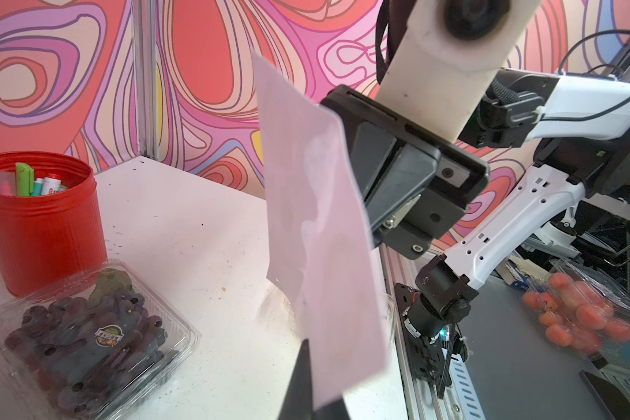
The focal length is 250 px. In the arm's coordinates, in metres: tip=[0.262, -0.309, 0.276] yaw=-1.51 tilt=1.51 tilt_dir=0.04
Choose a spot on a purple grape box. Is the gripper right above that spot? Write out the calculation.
Purple grape box: pixel (84, 341)
Spot straight below the gripper: below the image
Offset right in the image: about -0.180 m
Offset up in the image: about 0.098 m
Image right, in the arm's axes = (cos(yaw), sin(yaw)) = (cos(-1.51), sin(-1.51)) = (0.061, -0.998)
Image up, in the arm's axes = (-sin(yaw), cos(yaw)) = (0.998, 0.061)
Move = offset right * image right + offset up * image up = -0.180 * (0.061, -0.998) + 0.098 * (0.998, 0.061) = (0.087, 0.186) m
New position = tip + move = (0.262, -0.309) + (0.087, 0.186) = (0.349, -0.123) m
Length of the move = sqrt(0.087^2 + 0.186^2) = 0.205 m
Lined up (within 0.02 m)? 0.205 >= 0.02, so no
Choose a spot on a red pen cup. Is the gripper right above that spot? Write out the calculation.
Red pen cup: pixel (35, 228)
Spot straight below the gripper: below the image
Offset right in the image: about -0.286 m
Offset up in the image: about 0.180 m
Image right, in the arm's axes = (cos(yaw), sin(yaw)) = (cos(-1.51), sin(-1.51)) = (0.061, -0.998)
Image up, in the arm's axes = (-sin(yaw), cos(yaw)) = (0.998, 0.061)
Move = offset right * image right + offset up * image up = -0.286 * (0.061, -0.998) + 0.180 * (0.998, 0.061) = (0.162, 0.296) m
New position = tip + move = (0.262, -0.309) + (0.162, 0.296) = (0.424, -0.013) m
Length of the move = sqrt(0.162^2 + 0.296^2) = 0.337 m
Lined up (within 0.02 m)? 0.337 >= 0.02, so no
